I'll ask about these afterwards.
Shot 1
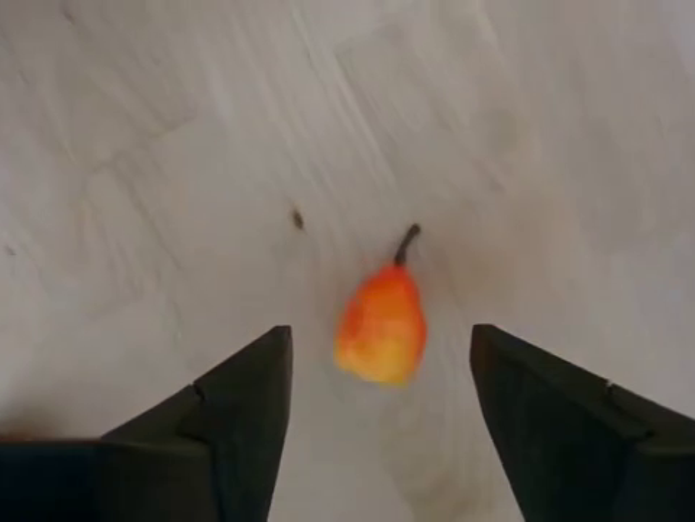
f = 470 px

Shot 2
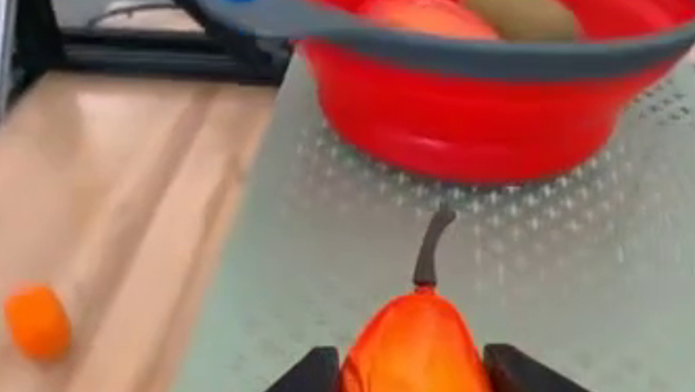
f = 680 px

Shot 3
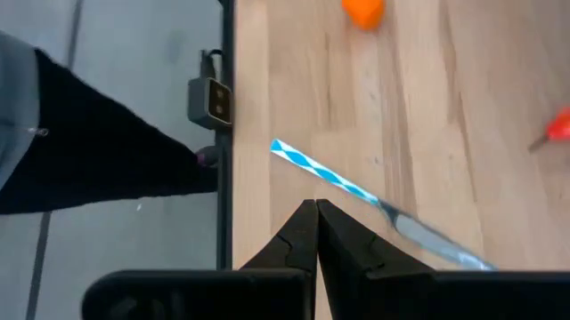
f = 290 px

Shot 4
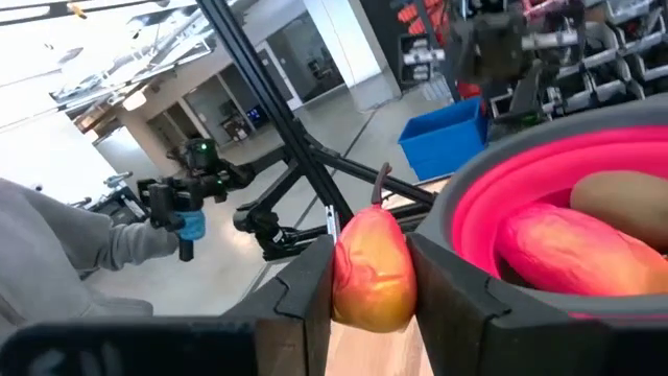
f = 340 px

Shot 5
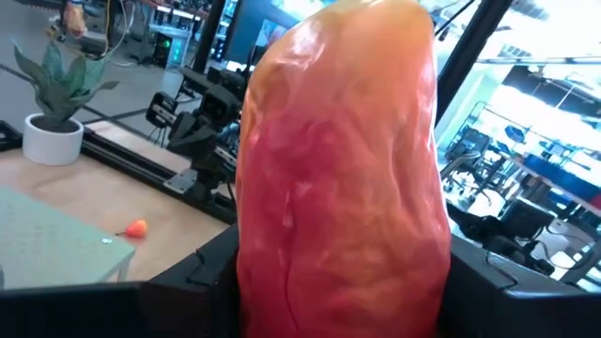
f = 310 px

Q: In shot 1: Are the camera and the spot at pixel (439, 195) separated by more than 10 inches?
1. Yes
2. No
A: 2
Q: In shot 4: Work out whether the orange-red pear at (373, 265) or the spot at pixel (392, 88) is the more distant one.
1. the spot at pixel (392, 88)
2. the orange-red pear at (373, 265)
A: 1
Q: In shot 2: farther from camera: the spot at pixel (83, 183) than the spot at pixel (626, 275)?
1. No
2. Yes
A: 2
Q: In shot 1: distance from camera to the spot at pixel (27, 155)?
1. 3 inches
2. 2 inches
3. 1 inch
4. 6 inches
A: 4
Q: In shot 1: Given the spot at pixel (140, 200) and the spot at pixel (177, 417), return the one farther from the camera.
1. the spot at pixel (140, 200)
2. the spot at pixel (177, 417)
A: 1
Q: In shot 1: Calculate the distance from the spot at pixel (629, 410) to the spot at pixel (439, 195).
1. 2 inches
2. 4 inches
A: 2
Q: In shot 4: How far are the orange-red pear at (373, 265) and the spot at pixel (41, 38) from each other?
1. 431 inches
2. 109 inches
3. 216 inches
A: 3
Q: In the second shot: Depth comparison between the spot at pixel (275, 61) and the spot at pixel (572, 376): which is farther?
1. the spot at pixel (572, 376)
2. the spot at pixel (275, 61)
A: 2
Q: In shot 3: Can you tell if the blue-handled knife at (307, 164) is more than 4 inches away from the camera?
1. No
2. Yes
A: 2
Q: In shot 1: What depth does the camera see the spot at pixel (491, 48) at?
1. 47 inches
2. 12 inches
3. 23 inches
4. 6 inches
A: 4
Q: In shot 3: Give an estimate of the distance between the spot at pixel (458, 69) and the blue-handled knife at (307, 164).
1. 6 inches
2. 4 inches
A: 1
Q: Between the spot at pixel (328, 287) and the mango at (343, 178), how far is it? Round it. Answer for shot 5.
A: 1 inch.
